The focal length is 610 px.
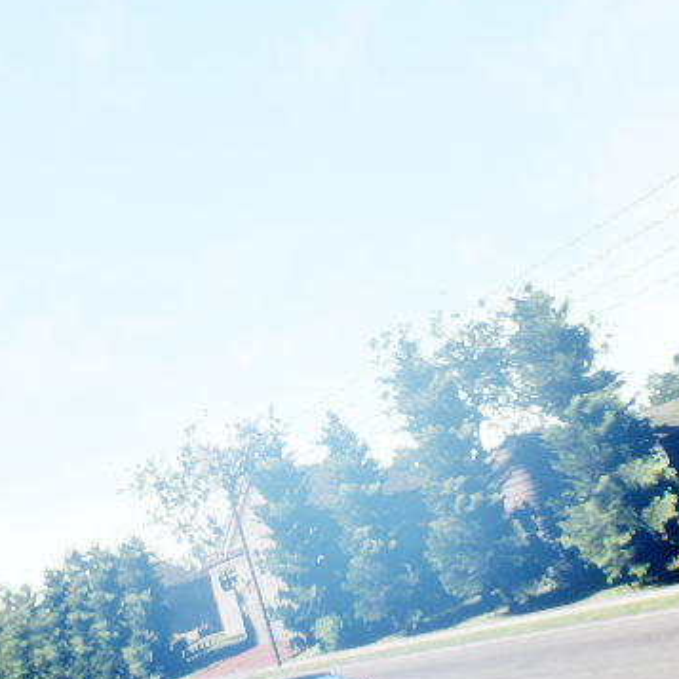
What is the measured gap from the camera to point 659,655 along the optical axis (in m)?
12.8

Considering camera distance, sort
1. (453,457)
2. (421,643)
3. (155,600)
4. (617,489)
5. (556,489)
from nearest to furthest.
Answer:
(617,489) → (421,643) → (453,457) → (556,489) → (155,600)

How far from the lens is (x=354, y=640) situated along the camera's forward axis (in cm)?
2849

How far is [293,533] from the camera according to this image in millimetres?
32302

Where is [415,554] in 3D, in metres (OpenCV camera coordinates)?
(3.36, 10.12, 28.06)

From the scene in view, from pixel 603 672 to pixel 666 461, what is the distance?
13.6 meters

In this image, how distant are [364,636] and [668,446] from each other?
15928mm

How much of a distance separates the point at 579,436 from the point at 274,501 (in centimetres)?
1720

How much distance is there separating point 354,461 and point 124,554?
23401 millimetres

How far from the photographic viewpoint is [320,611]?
95.4 feet

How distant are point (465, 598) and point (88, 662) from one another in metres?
35.0

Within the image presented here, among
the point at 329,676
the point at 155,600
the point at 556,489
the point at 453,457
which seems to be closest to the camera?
the point at 329,676

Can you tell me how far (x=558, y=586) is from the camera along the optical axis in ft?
86.8

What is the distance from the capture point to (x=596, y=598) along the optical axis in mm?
21777

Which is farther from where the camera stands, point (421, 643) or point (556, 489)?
point (556, 489)

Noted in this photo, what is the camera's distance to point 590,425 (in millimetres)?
21545

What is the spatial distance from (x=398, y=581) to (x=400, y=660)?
19.2 feet

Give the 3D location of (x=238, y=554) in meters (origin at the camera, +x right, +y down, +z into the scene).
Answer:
(-8.74, 18.51, 49.67)

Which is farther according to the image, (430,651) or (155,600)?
(155,600)

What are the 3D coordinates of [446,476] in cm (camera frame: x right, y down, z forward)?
(424, 584, 2549)

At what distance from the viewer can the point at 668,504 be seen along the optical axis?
19.7 meters

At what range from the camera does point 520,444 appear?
28054mm

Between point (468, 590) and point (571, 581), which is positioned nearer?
point (468, 590)
